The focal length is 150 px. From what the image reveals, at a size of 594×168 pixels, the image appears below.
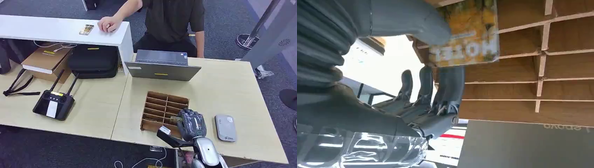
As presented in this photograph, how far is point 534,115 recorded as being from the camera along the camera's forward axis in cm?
17.2

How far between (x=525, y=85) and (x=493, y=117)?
0.056m

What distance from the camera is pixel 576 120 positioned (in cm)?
15.3

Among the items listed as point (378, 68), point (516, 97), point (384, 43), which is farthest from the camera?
point (378, 68)

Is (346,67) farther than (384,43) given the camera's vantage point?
Yes

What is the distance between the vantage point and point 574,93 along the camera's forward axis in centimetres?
14.0

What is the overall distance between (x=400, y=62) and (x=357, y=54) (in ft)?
0.335

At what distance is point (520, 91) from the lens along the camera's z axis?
0.163m

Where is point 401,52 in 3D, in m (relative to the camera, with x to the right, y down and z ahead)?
(-0.097, -0.071, 0.331)

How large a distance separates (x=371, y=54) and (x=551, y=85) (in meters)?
0.292

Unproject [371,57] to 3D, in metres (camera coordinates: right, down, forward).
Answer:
(-0.149, -0.056, 0.300)

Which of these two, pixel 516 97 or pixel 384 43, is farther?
pixel 384 43

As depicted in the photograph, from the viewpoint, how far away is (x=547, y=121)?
164 millimetres

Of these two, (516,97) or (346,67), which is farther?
(346,67)

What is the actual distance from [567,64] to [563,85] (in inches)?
1.10

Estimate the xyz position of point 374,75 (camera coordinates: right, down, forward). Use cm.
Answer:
(-21.6, -3.1, 45.9)

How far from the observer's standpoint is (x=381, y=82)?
52.7 cm

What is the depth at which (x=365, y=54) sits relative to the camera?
11.44 inches

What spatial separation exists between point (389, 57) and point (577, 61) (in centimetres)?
33.3

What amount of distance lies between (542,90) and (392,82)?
0.456m

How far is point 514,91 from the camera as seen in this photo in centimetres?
16.6

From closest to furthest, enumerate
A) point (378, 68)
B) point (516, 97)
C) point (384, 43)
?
point (516, 97) < point (384, 43) < point (378, 68)

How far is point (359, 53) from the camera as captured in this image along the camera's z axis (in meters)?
0.288
